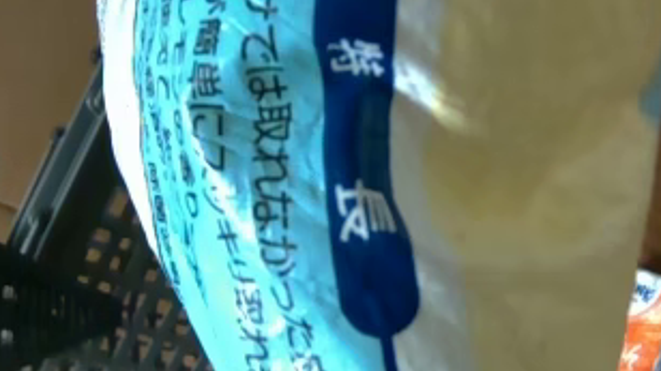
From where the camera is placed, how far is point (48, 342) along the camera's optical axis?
34.3 cm

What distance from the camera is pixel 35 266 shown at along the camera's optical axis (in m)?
0.346

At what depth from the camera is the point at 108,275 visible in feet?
1.761

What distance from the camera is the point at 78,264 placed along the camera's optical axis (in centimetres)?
51.5

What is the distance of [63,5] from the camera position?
85.8cm

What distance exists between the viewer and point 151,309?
0.560 metres

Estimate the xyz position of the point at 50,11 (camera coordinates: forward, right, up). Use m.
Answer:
(0.855, -0.338, 0.210)

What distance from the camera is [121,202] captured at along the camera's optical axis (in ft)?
1.723

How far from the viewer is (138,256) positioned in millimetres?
541

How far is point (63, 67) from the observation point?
87.3 cm

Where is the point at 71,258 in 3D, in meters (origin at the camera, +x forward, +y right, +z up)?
(0.509, -0.186, -0.053)

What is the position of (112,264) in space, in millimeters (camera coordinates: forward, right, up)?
(537, -166, -61)
